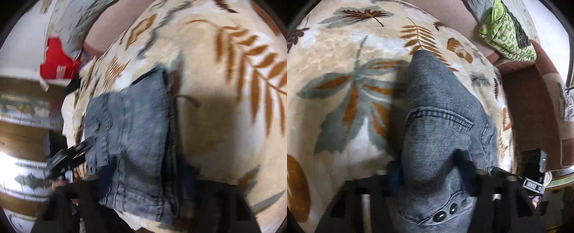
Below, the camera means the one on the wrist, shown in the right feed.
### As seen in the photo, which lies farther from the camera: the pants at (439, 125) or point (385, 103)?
Point (385, 103)

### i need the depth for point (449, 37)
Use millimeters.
272 mm

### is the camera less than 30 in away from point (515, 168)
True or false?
True

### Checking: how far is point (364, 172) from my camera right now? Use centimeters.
8.6 cm

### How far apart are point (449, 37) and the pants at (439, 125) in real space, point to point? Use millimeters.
336 mm

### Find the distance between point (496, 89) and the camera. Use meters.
0.431 m

